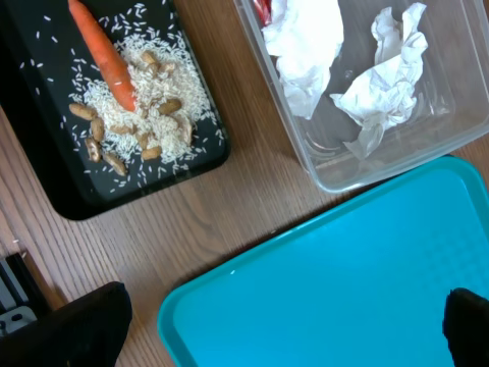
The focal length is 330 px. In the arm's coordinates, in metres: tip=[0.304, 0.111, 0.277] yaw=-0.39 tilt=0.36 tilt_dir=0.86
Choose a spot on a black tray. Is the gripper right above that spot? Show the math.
Black tray: at (3, 23)
Where the gripper would land: (258, 186)
Error right in the picture ≈ -0.254 m
Error up in the picture ≈ 0.166 m
Picture right, in the arm's axes = (cos(yaw), sin(yaw)) = (cos(-0.39), sin(-0.39)) = (0.925, -0.380)
Picture up, in the arm's axes = (-sin(yaw), cos(yaw)) = (0.380, 0.925)
Move = error right · picture right + error up · picture up = -0.254 · (0.925, -0.380) + 0.166 · (0.380, 0.925) = (-0.172, 0.250) m
Target = tip + move = (0.304, 0.111) + (-0.172, 0.250) = (0.132, 0.361) m
Length of the move = √((-0.172)² + 0.250²) = 0.303 m
Lined up (within 0.02 m)? 0.303 ≥ 0.02, so no
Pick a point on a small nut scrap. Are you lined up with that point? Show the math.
Small nut scrap: at (82, 111)
Where the gripper would land: (258, 186)
Error right in the picture ≈ -0.183 m
Error up in the picture ≈ 0.080 m
Picture right, in the arm's axes = (cos(yaw), sin(yaw)) = (cos(-0.39), sin(-0.39)) = (0.925, -0.380)
Picture up, in the arm's axes = (-sin(yaw), cos(yaw)) = (0.380, 0.925)
Move = error right · picture right + error up · picture up = -0.183 · (0.925, -0.380) + 0.080 · (0.380, 0.925) = (-0.139, 0.144) m
Target = tip + move = (0.304, 0.111) + (-0.139, 0.144) = (0.165, 0.255) m
Length of the move = √((-0.139)² + 0.144²) = 0.200 m
Lined up (within 0.02 m)? 0.200 ≥ 0.02, so no
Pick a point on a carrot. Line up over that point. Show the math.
Carrot: at (109, 61)
Where the gripper would land: (258, 186)
Error right in the picture ≈ -0.145 m
Error up in the picture ≈ 0.126 m
Picture right, in the arm's axes = (cos(yaw), sin(yaw)) = (cos(-0.39), sin(-0.39)) = (0.925, -0.380)
Picture up, in the arm's axes = (-sin(yaw), cos(yaw)) = (0.380, 0.925)
Move = error right · picture right + error up · picture up = -0.145 · (0.925, -0.380) + 0.126 · (0.380, 0.925) = (-0.086, 0.172) m
Target = tip + move = (0.304, 0.111) + (-0.086, 0.172) = (0.218, 0.283) m
Length of the move = √((-0.086)² + 0.172²) = 0.192 m
Lined up to begin with (within 0.02 m)? 0.192 ≥ 0.02, so no
